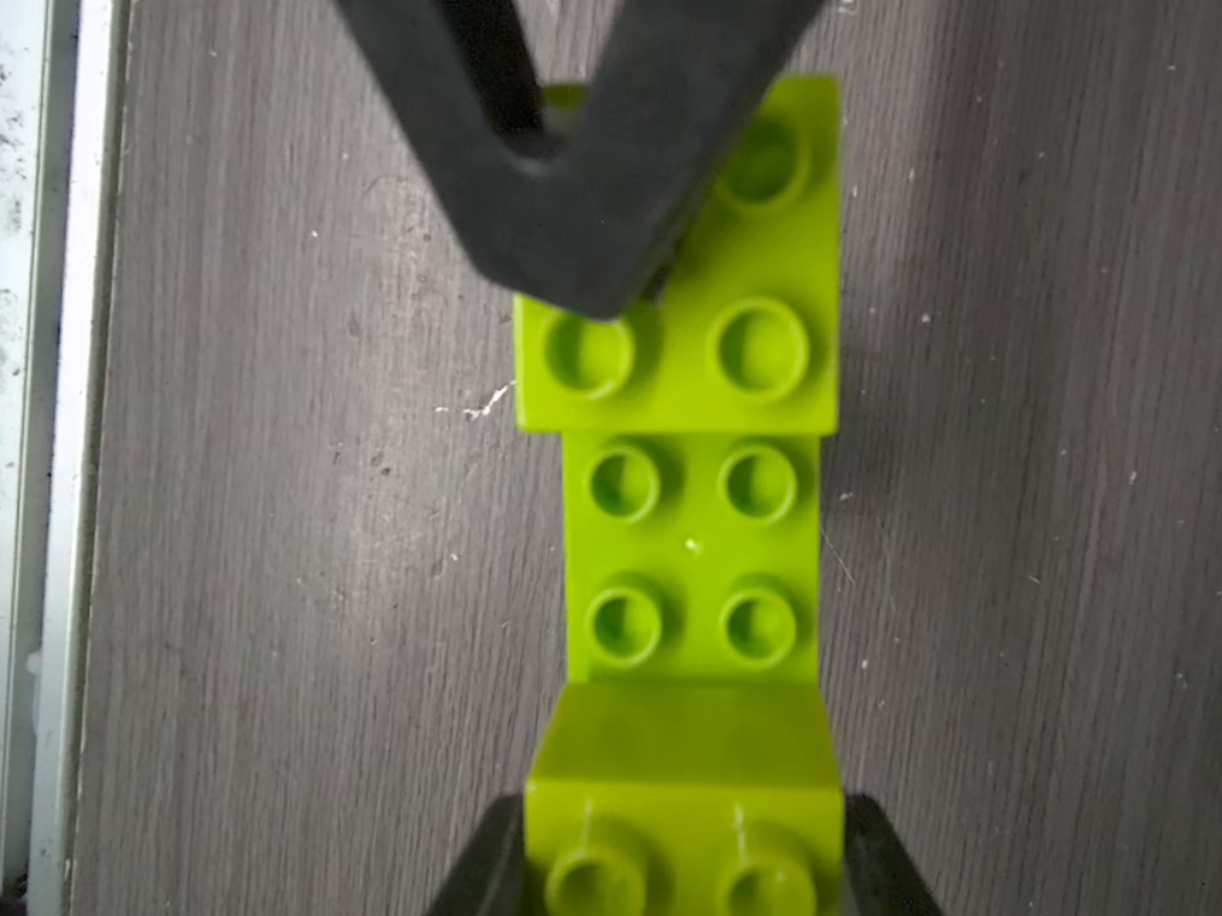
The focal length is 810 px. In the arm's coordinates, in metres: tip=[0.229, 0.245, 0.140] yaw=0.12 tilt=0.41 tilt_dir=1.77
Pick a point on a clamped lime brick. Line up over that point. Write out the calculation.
Clamped lime brick: pixel (686, 896)
Going straight down, the gripper lands at: (719, 539)
Gap right in the image ≈ -0.001 m
Gap up in the image ≈ 0.004 m
Image right, in the arm's axes = (cos(yaw), sin(yaw)) = (cos(0.12), sin(0.12)) = (0.993, 0.120)
Image up, in the arm's axes = (-sin(yaw), cos(yaw)) = (-0.120, 0.993)
Move = gap right × image right + gap up × image up = -0.001 × (0.993, 0.120) + 0.004 × (-0.120, 0.993) = (-0.001, 0.004) m
Goal = tip + move = (0.229, 0.245) + (-0.001, 0.004) = (0.228, 0.249) m
Length of the move = √((-0.001)² + 0.004²) = 0.004 m
Lined up before the move (within 0.02 m)? 0.004 < 0.02, so yes
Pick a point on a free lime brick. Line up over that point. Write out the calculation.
Free lime brick: pixel (780, 346)
Going straight down, the gripper lands at: (719, 539)
Gap right in the image ≈ 0.007 m
Gap up in the image ≈ 0.053 m
Image right, in the arm's axes = (cos(yaw), sin(yaw)) = (cos(0.12), sin(0.12)) = (0.993, 0.120)
Image up, in the arm's axes = (-sin(yaw), cos(yaw)) = (-0.120, 0.993)
Move = gap right × image right + gap up × image up = 0.007 × (0.993, 0.120) + 0.053 × (-0.120, 0.993) = (0.001, 0.053) m
Goal = tip + move = (0.229, 0.245) + (0.001, 0.053) = (0.230, 0.298) m
Length of the move = √(0.001² + 0.053²) = 0.053 m
Lined up before the move (within 0.02 m)? 0.053 ≥ 0.02, so no
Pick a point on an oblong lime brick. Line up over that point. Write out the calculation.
Oblong lime brick: pixel (692, 550)
Going straight down, the gripper lands at: (719, 539)
Gap right in the image ≈ -0.001 m
Gap up in the image ≈ 0.030 m
Image right, in the arm's axes = (cos(yaw), sin(yaw)) = (cos(0.12), sin(0.12)) = (0.993, 0.120)
Image up, in the arm's axes = (-sin(yaw), cos(yaw)) = (-0.120, 0.993)
Move = gap right × image right + gap up × image up = -0.001 × (0.993, 0.120) + 0.030 × (-0.120, 0.993) = (-0.005, 0.030) m
Goal = tip + move = (0.229, 0.245) + (-0.005, 0.030) = (0.224, 0.275) m
Length of the move = √((-0.005)² + 0.030²) = 0.030 m
Lined up before the move (within 0.02 m)? 0.030 ≥ 0.02, so no
